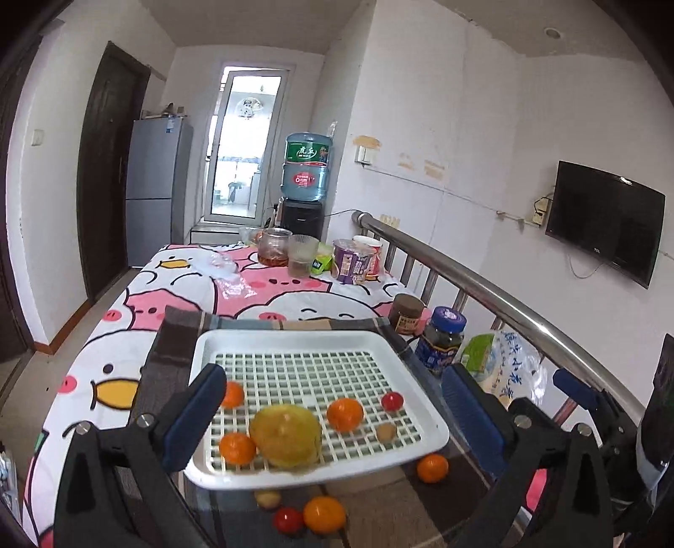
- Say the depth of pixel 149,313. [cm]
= 43.5
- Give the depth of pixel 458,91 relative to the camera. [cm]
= 109.4
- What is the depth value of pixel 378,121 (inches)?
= 44.0
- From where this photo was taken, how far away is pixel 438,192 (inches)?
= 54.1
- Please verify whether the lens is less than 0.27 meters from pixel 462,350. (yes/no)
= No
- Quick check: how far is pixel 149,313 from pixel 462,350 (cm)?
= 60.6
